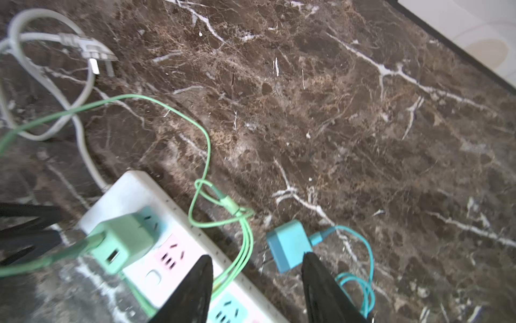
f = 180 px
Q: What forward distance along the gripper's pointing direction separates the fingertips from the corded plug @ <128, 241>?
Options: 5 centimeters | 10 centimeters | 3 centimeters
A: 5 centimeters
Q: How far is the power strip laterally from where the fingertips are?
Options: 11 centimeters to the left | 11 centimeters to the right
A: 11 centimeters to the left
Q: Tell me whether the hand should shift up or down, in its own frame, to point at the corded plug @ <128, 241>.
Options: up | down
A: down
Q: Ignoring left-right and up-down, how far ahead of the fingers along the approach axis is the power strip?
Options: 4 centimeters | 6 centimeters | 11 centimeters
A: 6 centimeters
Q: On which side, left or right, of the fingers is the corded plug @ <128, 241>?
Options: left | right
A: left
